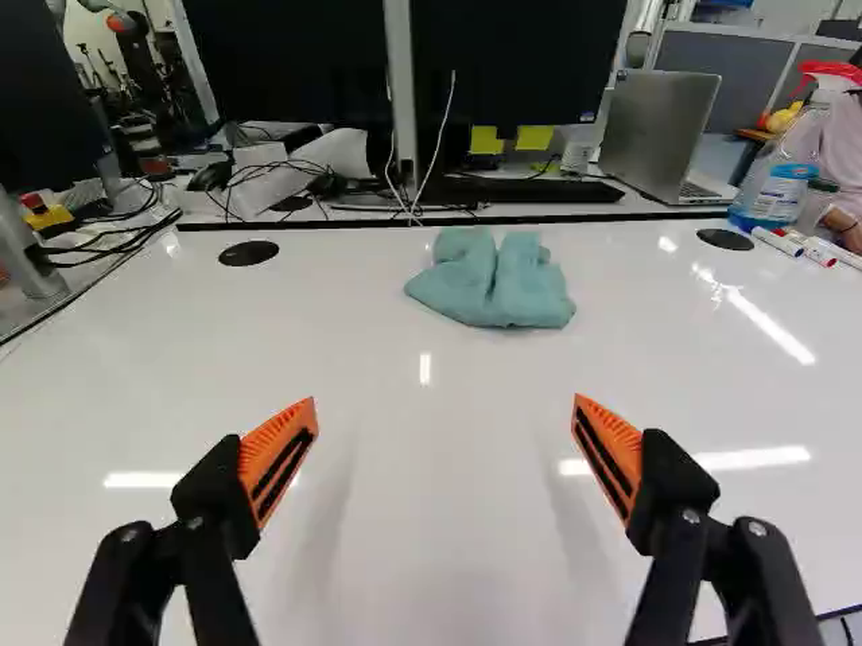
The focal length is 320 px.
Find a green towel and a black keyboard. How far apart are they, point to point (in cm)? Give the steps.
Green towel: at (477, 285), depth ~ 39.8 cm
Black keyboard: at (445, 189), depth ~ 67.4 cm
Offset across the image ~ 24.9 cm
Depth offset = 67.4 - 39.8 = 27.6 cm
Total distance = sqrt(offset across the image**2 + depth offset**2) = sqrt(24.9**2 + 27.6**2) = 37.2 cm
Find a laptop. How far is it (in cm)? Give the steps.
Position in the image: (660, 108)
Opposite edges: (667, 201), (672, 71)
Apparent size = sqrt((672 - 667)**2 + (201 - 71)**2) = 130 px
Actual size ~ 24.5 cm
Depth = focal length * actual size / apparent size = 320 * 24.5 / 130 = 60.3 cm
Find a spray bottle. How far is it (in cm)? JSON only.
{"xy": [771, 201], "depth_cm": 57.2}
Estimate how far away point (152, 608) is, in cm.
9.7
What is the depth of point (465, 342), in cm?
35.3
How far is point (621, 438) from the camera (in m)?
0.137
